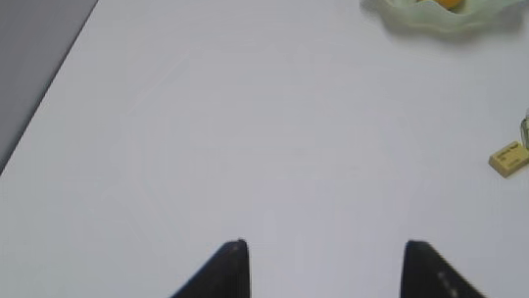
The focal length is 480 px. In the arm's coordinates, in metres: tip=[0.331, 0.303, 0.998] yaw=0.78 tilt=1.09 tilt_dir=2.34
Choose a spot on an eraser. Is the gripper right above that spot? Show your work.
Eraser: at (508, 159)
Spot straight below the gripper: below the picture
Error right in the picture ≈ 0.173 m
Error up in the picture ≈ 0.220 m
Picture right, in the arm's axes = (cos(yaw), sin(yaw)) = (cos(0.78), sin(0.78)) = (0.711, 0.703)
Picture up, in the arm's axes = (-sin(yaw), cos(yaw)) = (-0.703, 0.711)
Move = error right × picture right + error up × picture up = 0.173 × (0.711, 0.703) + 0.220 × (-0.703, 0.711) = (-0.032, 0.278) m
Target = tip + move = (0.331, 0.303) + (-0.032, 0.278) = (0.299, 0.581) m
Distance to move = √((-0.032)² + 0.278²) = 0.280 m
Lined up (within 0.02 m)? 0.280 ≥ 0.02, so no
